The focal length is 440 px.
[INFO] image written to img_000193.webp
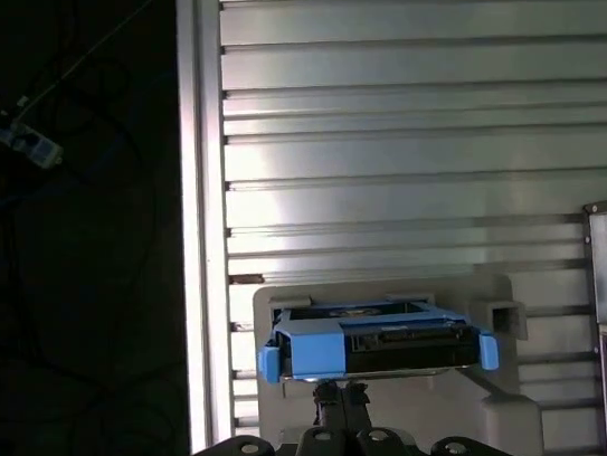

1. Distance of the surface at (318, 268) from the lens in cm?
37.5
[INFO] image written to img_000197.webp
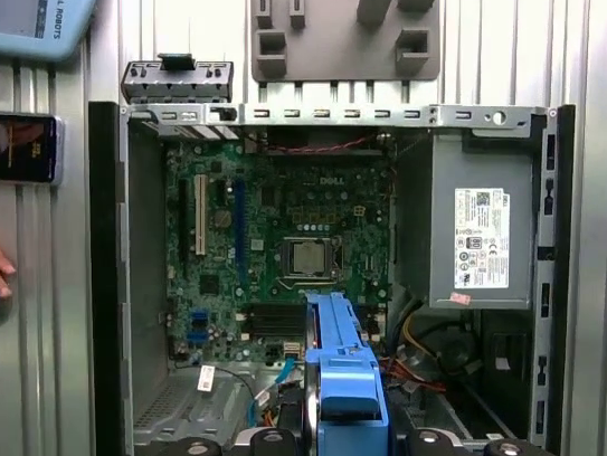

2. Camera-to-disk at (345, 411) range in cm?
12.8
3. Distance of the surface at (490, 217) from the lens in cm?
33.8
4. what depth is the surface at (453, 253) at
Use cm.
34.0
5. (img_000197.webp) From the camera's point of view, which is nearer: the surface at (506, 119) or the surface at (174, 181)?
surface at (506, 119)
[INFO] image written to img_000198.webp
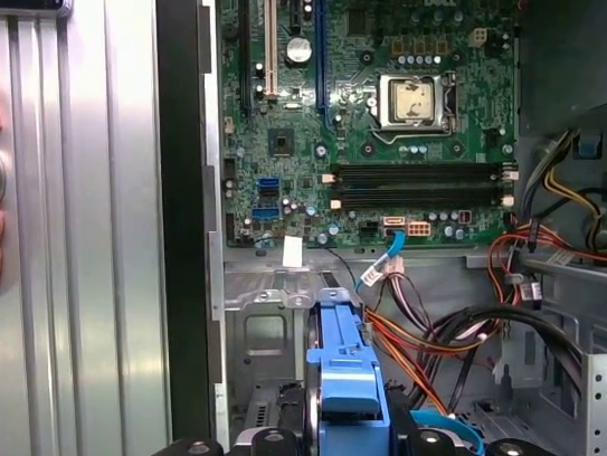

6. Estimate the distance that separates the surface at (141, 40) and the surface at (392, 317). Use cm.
31.8
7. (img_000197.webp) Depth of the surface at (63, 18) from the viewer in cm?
46.3
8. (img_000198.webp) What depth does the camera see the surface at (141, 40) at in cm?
37.7
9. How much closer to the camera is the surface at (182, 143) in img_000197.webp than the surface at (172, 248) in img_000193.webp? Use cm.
72.7
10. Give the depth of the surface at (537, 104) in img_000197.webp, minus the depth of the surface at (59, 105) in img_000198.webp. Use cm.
11.2
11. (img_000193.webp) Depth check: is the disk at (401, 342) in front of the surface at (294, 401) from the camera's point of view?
Yes
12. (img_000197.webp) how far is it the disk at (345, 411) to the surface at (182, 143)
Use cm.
40.8
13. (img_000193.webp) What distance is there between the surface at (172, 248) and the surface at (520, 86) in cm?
100.5
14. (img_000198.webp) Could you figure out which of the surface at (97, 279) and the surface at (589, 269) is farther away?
surface at (97, 279)
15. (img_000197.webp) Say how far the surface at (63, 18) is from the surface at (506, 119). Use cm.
44.5
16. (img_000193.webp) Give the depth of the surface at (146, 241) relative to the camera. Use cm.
120.8
